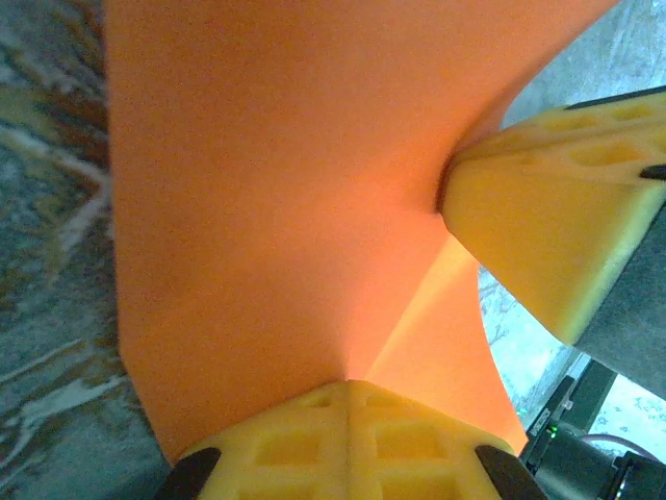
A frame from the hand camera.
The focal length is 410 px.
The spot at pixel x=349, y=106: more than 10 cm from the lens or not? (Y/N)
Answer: N
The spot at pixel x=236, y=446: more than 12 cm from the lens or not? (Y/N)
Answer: N
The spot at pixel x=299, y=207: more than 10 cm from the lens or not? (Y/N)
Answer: N
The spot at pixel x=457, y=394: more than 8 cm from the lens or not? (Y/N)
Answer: Y
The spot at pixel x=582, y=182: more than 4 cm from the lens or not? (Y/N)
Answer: Y
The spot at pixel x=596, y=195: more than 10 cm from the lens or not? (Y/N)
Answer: N
